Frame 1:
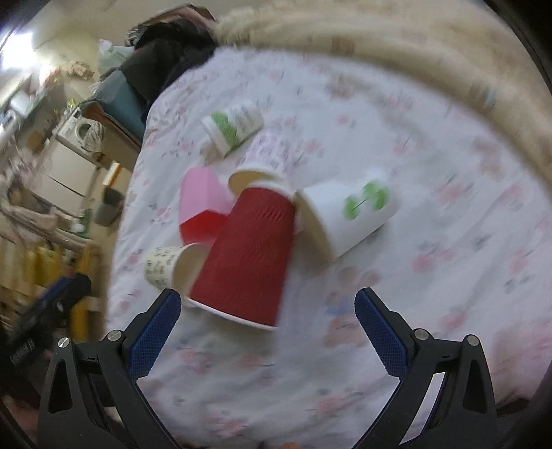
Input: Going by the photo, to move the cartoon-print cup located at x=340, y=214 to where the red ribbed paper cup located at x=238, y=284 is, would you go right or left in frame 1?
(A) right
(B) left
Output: B
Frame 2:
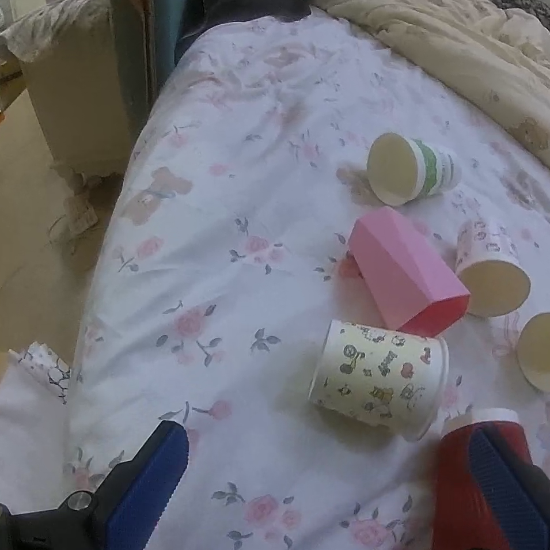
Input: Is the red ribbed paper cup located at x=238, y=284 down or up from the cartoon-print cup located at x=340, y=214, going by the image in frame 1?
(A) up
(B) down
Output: B
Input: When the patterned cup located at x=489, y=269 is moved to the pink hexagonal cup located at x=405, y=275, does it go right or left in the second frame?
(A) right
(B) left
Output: B
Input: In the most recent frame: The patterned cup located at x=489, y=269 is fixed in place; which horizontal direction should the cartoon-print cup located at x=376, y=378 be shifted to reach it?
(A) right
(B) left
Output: A
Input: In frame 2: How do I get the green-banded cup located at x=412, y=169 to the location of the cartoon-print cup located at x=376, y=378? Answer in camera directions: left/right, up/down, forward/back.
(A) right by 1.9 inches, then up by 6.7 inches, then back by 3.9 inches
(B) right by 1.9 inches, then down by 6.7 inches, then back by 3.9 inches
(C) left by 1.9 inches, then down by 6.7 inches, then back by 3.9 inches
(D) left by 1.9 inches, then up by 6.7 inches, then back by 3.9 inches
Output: C
